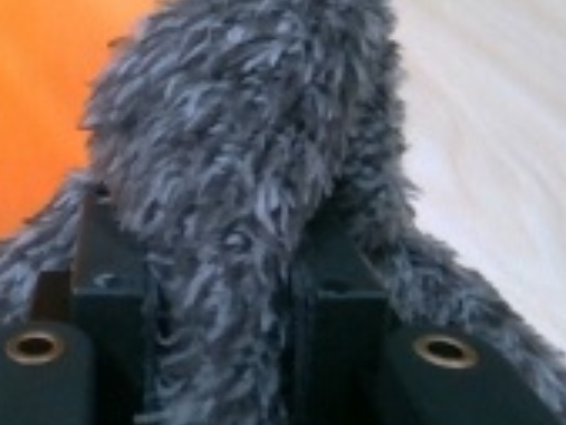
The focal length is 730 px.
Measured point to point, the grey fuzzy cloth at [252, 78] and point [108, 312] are 2.9 centimetres apart.
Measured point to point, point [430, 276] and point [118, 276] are 4.3 centimetres apart.
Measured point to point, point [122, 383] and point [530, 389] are 3.7 centimetres apart.
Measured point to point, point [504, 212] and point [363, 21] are 16.3 centimetres apart.
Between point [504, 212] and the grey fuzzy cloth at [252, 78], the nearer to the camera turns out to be the grey fuzzy cloth at [252, 78].
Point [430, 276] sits 9.8 centimetres from the camera.
